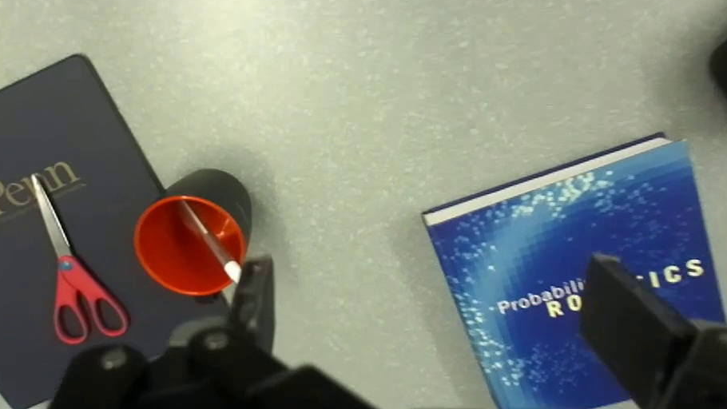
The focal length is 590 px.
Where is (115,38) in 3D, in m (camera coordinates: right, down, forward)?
(-0.208, -0.139, 0.475)

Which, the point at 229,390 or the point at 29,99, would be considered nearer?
the point at 229,390

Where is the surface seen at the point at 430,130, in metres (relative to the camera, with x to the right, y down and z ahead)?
(0.056, -0.063, 0.507)

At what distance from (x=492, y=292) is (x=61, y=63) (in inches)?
16.54

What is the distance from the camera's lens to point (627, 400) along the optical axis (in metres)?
0.596

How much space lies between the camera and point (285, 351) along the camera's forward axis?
60.0 centimetres

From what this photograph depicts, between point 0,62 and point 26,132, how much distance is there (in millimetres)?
63

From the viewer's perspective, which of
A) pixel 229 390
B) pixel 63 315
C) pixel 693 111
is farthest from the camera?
pixel 63 315

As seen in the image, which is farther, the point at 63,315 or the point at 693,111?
the point at 63,315

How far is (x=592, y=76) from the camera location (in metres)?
0.490

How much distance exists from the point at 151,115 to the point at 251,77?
0.097m

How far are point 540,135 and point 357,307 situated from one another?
0.232 m

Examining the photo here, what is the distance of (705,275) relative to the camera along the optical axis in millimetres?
514

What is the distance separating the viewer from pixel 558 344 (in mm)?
541

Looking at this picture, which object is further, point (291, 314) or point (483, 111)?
point (291, 314)

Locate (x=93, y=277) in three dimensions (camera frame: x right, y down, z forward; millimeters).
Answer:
(-261, 71, 546)

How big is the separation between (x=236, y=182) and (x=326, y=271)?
124 mm

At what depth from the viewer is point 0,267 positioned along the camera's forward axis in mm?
533

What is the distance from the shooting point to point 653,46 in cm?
48.1

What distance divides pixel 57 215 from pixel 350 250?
274mm

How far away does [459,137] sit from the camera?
0.510 metres

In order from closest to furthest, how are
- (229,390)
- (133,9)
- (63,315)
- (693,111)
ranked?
1. (229,390)
2. (133,9)
3. (693,111)
4. (63,315)

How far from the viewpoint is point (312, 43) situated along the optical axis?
0.478 meters
